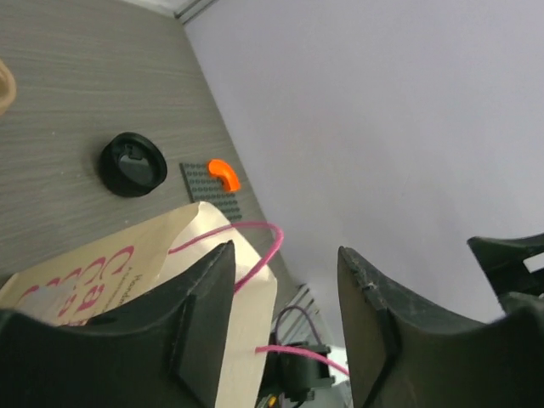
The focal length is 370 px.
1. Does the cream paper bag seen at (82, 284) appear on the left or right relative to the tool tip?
I'd say left.
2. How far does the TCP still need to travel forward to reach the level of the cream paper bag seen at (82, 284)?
5.0 centimeters in the pointing direction.
